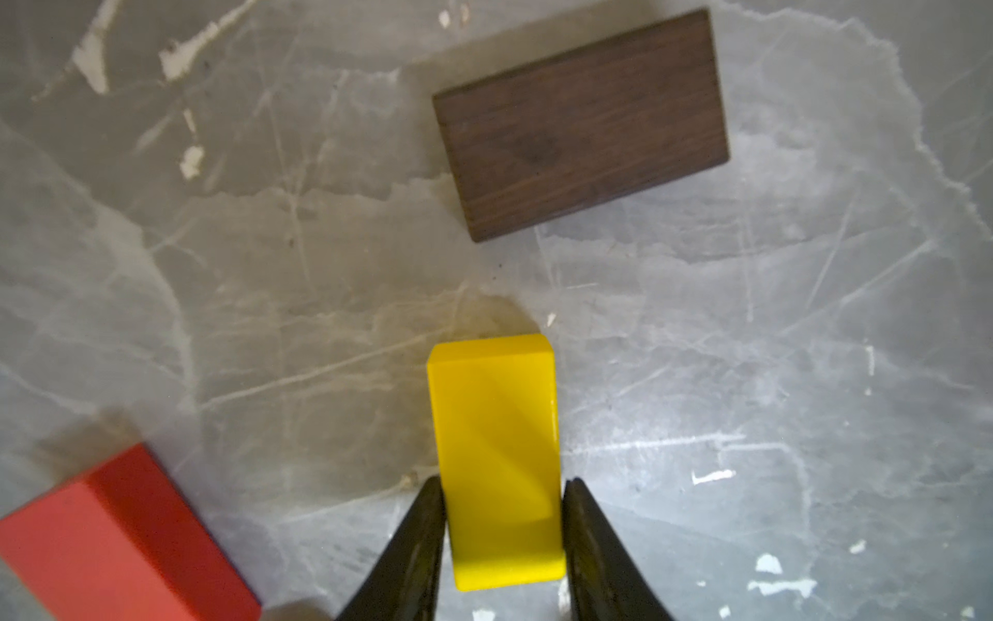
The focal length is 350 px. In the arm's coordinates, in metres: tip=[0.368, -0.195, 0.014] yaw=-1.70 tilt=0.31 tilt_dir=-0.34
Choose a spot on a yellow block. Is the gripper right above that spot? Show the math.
Yellow block: at (494, 430)
Spot straight below the gripper: (499, 496)
Offset right in the image ~ -0.002 m
Offset up in the image ~ 0.023 m
Image right, in the arm's axes = (cos(yaw), sin(yaw)) = (cos(-1.70), sin(-1.70)) = (-0.129, -0.992)
Image up, in the arm's axes = (-sin(yaw), cos(yaw)) = (0.992, -0.129)
Move = offset right * image right + offset up * image up = -0.002 * (-0.129, -0.992) + 0.023 * (0.992, -0.129) = (0.023, -0.001) m
Goal = tip + move = (0.368, -0.195) + (0.023, -0.001) = (0.391, -0.196) m
Length of the move = sqrt(0.023**2 + (-0.001)**2) = 0.023 m
Lined up (within 0.02 m)? 0.023 >= 0.02, so no
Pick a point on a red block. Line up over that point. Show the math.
Red block: at (119, 538)
Spot straight below the gripper: (499, 496)
Offset right in the image ~ -0.094 m
Offset up in the image ~ -0.001 m
Image right, in the arm's axes = (cos(yaw), sin(yaw)) = (cos(-1.70), sin(-1.70)) = (-0.129, -0.992)
Image up, in the arm's axes = (-sin(yaw), cos(yaw)) = (0.992, -0.129)
Move = offset right * image right + offset up * image up = -0.094 * (-0.129, -0.992) + (-0.001) * (0.992, -0.129) = (0.011, 0.093) m
Goal = tip + move = (0.368, -0.195) + (0.011, 0.093) = (0.379, -0.102) m
Length of the move = sqrt(0.011**2 + 0.093**2) = 0.094 m
Lined up before moving (within 0.02 m)? 0.094 >= 0.02, so no
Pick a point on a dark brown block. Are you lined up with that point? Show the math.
Dark brown block: at (580, 123)
Spot straight below the gripper: (499, 496)
Offset right in the image ~ 0.018 m
Offset up in the image ~ 0.088 m
Image right, in the arm's axes = (cos(yaw), sin(yaw)) = (cos(-1.70), sin(-1.70)) = (-0.129, -0.992)
Image up, in the arm's axes = (-sin(yaw), cos(yaw)) = (0.992, -0.129)
Move = offset right * image right + offset up * image up = 0.018 * (-0.129, -0.992) + 0.088 * (0.992, -0.129) = (0.085, -0.029) m
Goal = tip + move = (0.368, -0.195) + (0.085, -0.029) = (0.453, -0.224) m
Length of the move = sqrt(0.085**2 + (-0.029)**2) = 0.090 m
Lined up (within 0.02 m)? 0.090 >= 0.02, so no
